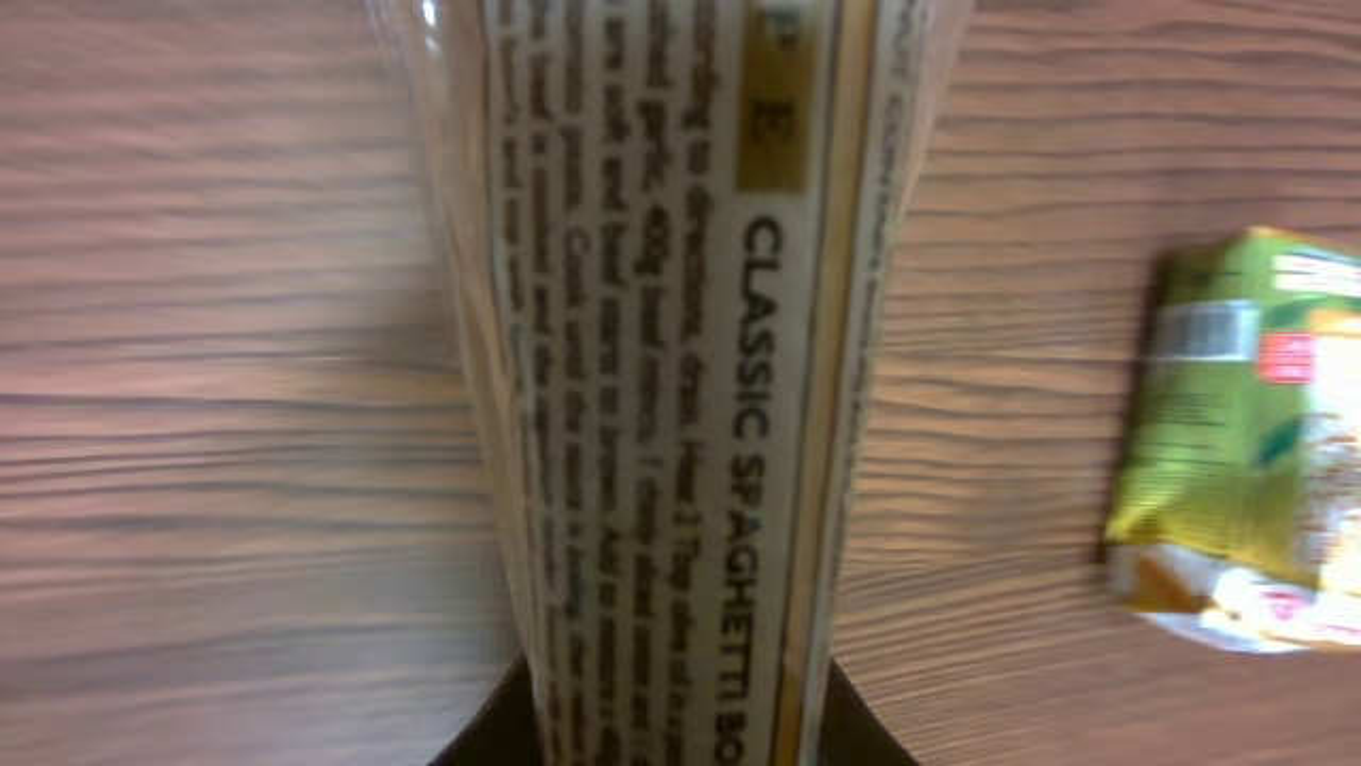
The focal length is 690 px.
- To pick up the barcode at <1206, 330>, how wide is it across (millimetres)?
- Around 19 millimetres, I'd say.
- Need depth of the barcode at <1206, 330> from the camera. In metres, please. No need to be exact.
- Maybe 0.22 metres.
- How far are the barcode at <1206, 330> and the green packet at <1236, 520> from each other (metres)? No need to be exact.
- 0.06 metres or so.
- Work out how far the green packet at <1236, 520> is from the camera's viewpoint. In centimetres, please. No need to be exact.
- The green packet at <1236, 520> sits about 21 centimetres away.
